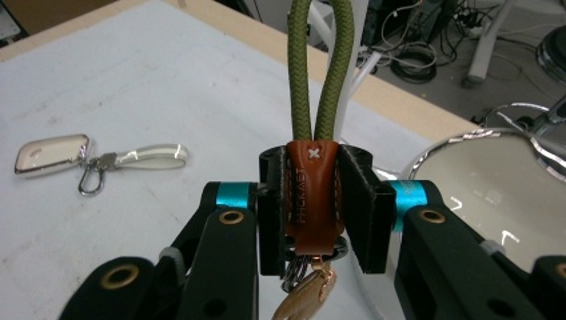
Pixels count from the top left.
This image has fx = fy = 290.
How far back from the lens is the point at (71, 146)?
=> 12.1 inches
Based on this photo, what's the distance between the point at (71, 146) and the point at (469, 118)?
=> 52.3 inches
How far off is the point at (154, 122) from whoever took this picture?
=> 13.6 inches
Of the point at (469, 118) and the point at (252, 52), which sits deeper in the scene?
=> The point at (469, 118)
